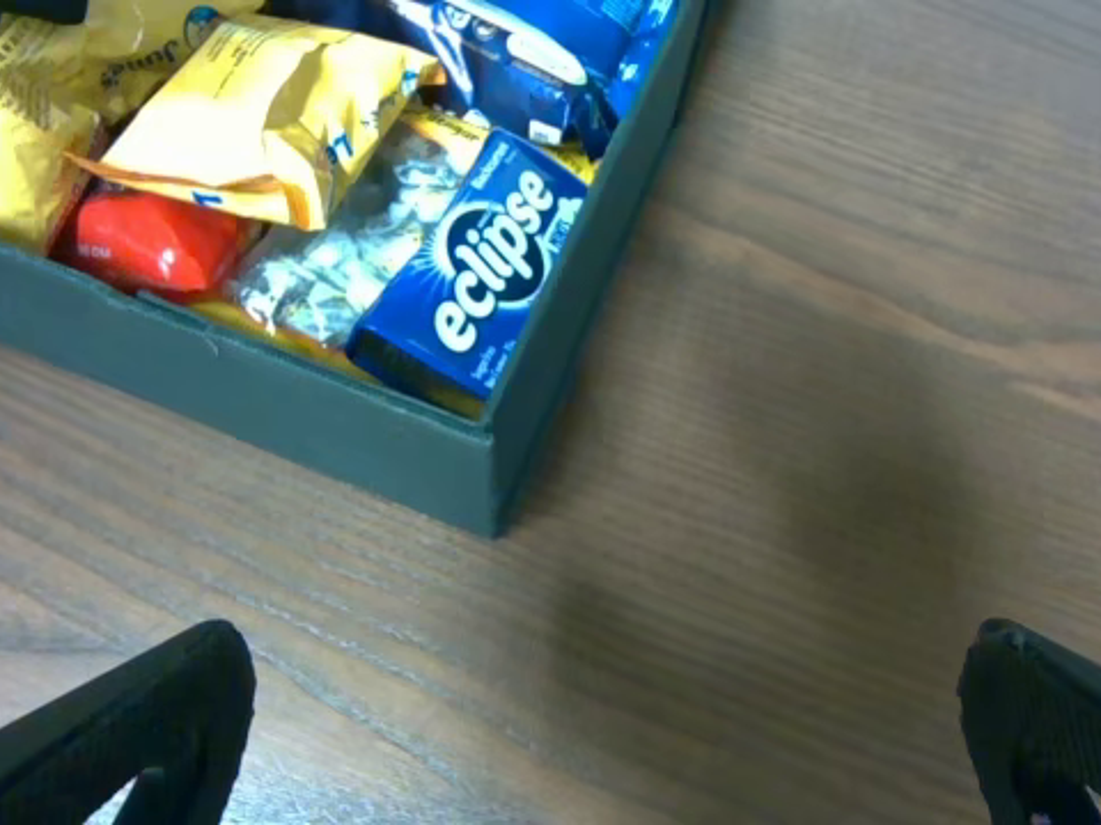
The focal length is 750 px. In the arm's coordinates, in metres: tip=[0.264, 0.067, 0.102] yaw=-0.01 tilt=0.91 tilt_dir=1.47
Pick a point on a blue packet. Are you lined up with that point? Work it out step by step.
Blue packet: pixel (443, 324)
Going straight down, the gripper lands at: (547, 736)
Gap right in the picture ≈ -0.031 m
Gap up in the picture ≈ 0.084 m
Picture right, in the arm's axes = (cos(yaw), sin(yaw)) = (cos(-0.01), sin(-0.01)) = (1.000, -0.010)
Picture up, in the arm's axes = (-sin(yaw), cos(yaw)) = (0.010, 1.000)
Move = gap right · picture right + gap up · picture up = -0.031 · (1.000, -0.010) + 0.084 · (0.010, 1.000) = (-0.030, 0.084) m
Goal = tip + move = (0.264, 0.067) + (-0.030, 0.084) = (0.234, 0.151) m
Distance to move = √((-0.030)² + 0.084²) = 0.089 m
Lined up (within 0.02 m)? 0.089 ≥ 0.02, so no
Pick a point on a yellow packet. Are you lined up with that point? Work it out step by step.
Yellow packet: pixel (248, 140)
Going straight down, the gripper lands at: (547, 736)
Gap right in the picture ≈ -0.078 m
Gap up in the picture ≈ 0.120 m
Picture right, in the arm's axes = (cos(yaw), sin(yaw)) = (cos(-0.01), sin(-0.01)) = (1.000, -0.010)
Picture up, in the arm's axes = (-sin(yaw), cos(yaw)) = (0.010, 1.000)
Move = gap right · picture right + gap up · picture up = -0.078 · (1.000, -0.010) + 0.120 · (0.010, 1.000) = (-0.077, 0.121) m
Goal = tip + move = (0.264, 0.067) + (-0.077, 0.121) = (0.187, 0.188) m
Distance to move = √((-0.077)² + 0.121²) = 0.143 m
Lined up (within 0.02 m)? 0.143 ≥ 0.02, so no
